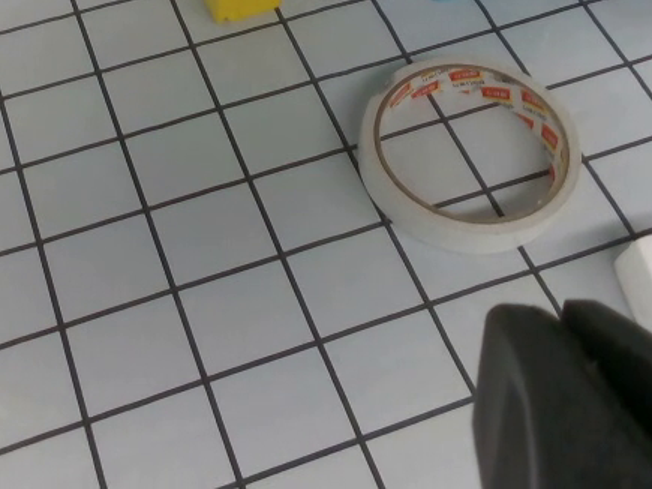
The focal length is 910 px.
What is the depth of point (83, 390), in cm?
36.1
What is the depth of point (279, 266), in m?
0.390
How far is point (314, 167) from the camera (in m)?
0.418
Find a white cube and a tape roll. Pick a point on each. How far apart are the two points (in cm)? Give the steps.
White cube: at (648, 267), depth ≈ 36.6 cm
Tape roll: at (508, 87), depth ≈ 42.1 cm
Difference in the image plane ≈ 8.3 cm
Depth difference = 42.1 - 36.6 = 5.5 cm
Total distance = sqrt(difference in the image plane^2 + depth difference^2) = sqrt(8.3^2 + 5.5^2) = 10.0 cm
